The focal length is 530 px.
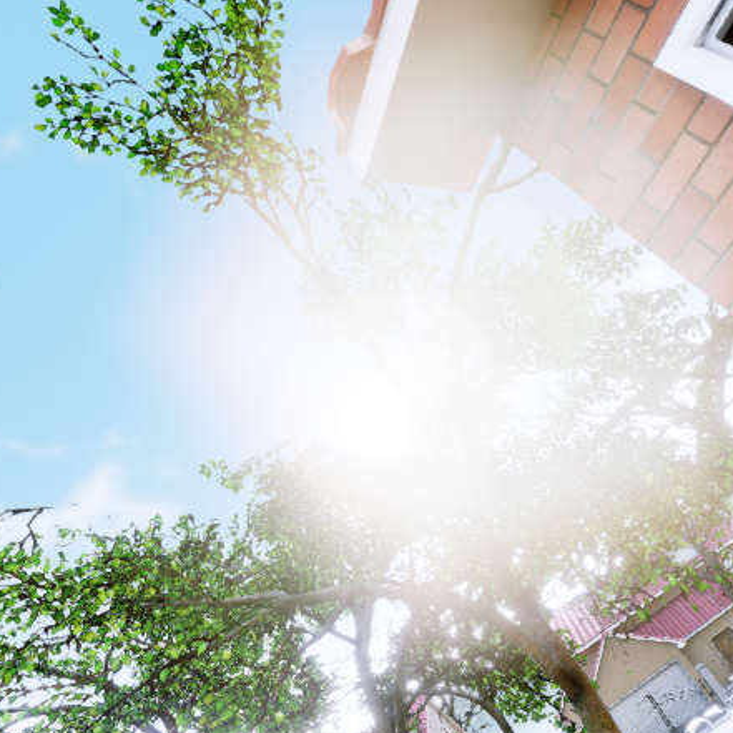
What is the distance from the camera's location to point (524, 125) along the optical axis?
89.5 inches

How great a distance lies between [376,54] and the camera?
2128 mm

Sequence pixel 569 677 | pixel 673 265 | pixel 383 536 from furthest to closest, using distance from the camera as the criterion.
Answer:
pixel 383 536, pixel 569 677, pixel 673 265

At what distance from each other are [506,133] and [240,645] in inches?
524

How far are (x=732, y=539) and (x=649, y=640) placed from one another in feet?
35.0

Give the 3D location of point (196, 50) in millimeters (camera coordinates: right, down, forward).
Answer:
(-2264, -4344, 7669)

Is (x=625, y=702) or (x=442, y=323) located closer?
(x=442, y=323)

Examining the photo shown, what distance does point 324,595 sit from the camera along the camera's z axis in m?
8.53

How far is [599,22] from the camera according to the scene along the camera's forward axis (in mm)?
1918

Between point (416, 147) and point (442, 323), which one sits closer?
point (416, 147)

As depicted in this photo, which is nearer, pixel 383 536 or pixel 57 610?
pixel 57 610

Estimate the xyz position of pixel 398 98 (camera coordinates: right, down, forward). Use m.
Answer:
(0.14, -1.05, 2.10)

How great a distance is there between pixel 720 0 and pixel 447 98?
1.00 m

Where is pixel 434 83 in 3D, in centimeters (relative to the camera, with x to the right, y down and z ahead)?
(29, -113, 212)

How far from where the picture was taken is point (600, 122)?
1949mm

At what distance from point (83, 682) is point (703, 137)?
26.1 ft

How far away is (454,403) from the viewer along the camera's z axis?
37.5ft

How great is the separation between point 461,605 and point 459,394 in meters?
3.96

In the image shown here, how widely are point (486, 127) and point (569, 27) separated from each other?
19.4 inches

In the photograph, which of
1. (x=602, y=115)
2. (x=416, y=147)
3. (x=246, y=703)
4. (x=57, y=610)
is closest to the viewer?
(x=602, y=115)

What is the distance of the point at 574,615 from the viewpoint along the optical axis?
3898 cm

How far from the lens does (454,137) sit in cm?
233

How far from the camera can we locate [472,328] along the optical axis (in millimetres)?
13191
